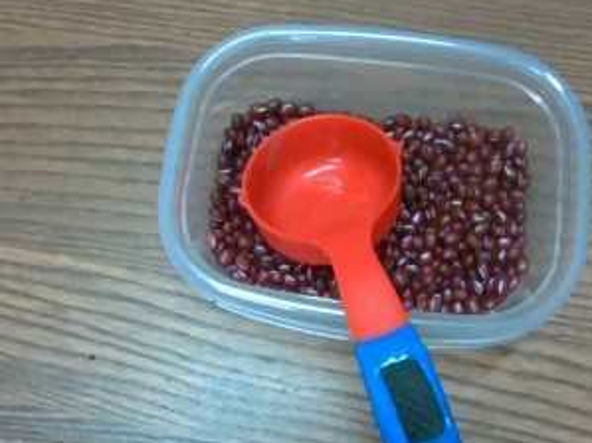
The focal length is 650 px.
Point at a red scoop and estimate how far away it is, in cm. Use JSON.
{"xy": [321, 171], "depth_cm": 28.3}
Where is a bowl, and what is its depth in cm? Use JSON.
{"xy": [371, 72], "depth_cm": 27.0}
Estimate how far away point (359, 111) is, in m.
0.29
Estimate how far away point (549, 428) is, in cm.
28.3
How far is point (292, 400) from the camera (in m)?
0.29
